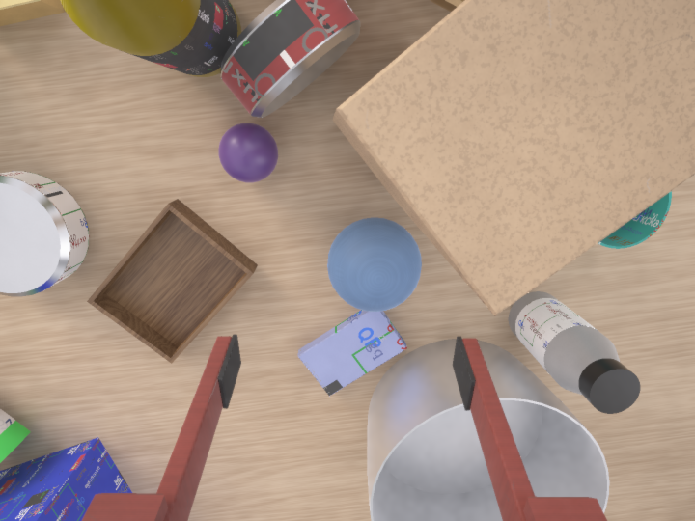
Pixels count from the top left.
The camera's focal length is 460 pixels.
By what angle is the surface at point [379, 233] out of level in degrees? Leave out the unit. 55
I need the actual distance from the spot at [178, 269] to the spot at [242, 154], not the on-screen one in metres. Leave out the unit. 0.11
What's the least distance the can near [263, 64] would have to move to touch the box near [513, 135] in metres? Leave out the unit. 0.03
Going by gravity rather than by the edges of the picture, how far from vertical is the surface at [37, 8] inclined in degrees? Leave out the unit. 0
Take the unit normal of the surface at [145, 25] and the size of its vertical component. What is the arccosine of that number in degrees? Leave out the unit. 66
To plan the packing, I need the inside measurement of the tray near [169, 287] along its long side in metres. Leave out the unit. 0.09
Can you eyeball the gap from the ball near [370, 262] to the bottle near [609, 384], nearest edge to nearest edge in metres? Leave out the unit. 0.09
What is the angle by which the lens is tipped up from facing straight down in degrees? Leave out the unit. 16
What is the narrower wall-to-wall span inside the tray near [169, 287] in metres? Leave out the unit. 0.07
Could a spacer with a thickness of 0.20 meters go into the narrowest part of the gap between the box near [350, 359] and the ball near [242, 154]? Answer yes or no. No
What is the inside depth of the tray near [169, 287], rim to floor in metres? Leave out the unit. 0.02
